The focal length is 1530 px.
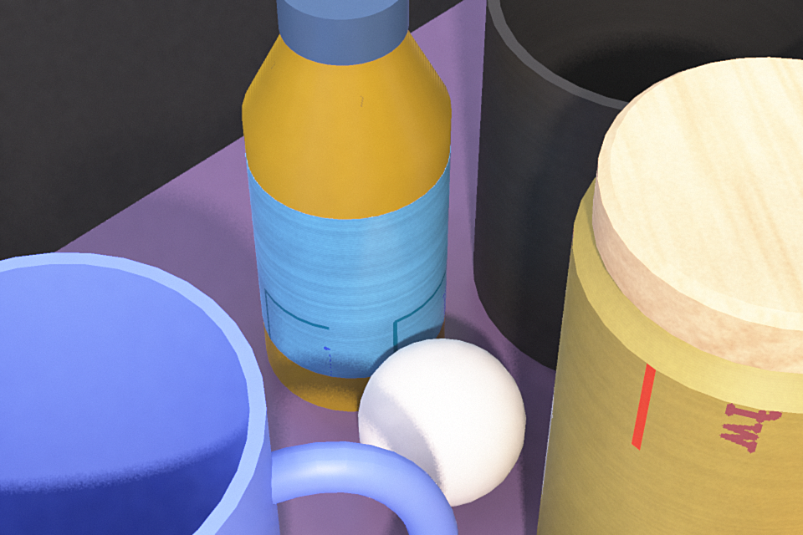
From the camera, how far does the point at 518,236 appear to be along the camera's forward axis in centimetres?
40.5

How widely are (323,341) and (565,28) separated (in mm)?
115

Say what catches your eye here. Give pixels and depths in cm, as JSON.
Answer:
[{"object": "ball", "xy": [447, 415], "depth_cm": 37.0}]

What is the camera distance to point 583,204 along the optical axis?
29.1 centimetres

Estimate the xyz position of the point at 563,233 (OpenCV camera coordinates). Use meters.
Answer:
(0.041, -0.009, 0.390)

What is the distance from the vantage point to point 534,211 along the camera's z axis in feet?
1.28

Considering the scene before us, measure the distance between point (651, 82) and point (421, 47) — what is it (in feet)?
0.33

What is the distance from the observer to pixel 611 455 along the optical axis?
0.29m

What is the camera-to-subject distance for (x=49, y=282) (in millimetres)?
306

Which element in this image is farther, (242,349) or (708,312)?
(242,349)

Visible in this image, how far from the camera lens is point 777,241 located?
25.8 centimetres

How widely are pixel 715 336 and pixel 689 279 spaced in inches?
0.43

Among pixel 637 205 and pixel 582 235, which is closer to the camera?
pixel 637 205

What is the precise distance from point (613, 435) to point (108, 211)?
0.69 m

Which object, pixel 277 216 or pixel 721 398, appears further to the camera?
pixel 277 216

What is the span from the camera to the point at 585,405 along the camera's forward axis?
0.29 meters

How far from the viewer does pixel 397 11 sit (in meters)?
0.34

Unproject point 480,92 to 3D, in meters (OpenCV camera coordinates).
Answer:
(0.026, -0.058, 0.508)
